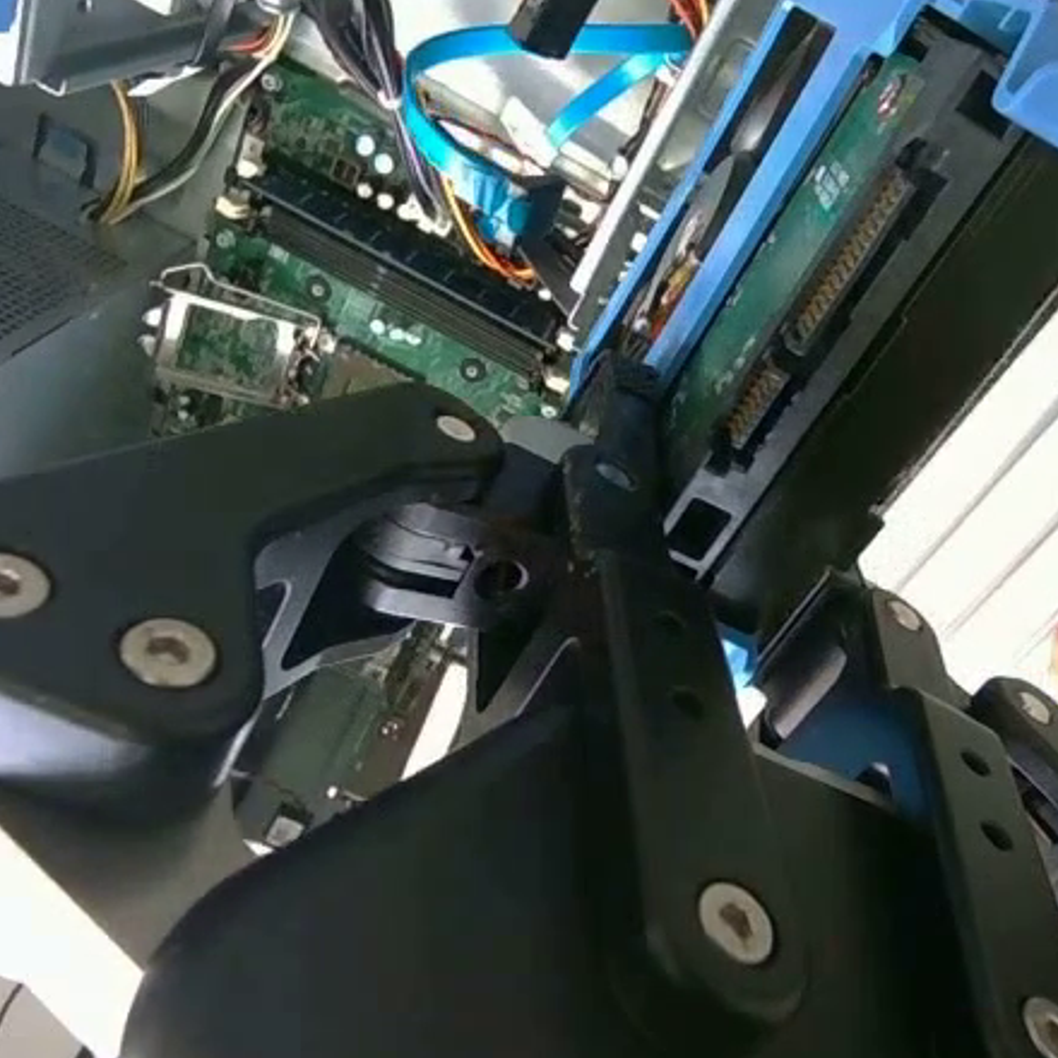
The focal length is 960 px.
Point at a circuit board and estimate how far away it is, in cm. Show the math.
Position in the image: (852, 188)
Opposite edges: (674, 471), (920, 83)
Apparent span = sqrt((920 - 674)^2 + (471 - 83)^2) = 459 px
Real span: about 5.8 cm
Distance = focal length * real span / apparent span = 960 * 5.8 / 459 = 12.1 cm
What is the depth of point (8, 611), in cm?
6.3
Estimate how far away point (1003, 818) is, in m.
0.086
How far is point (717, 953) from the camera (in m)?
0.061
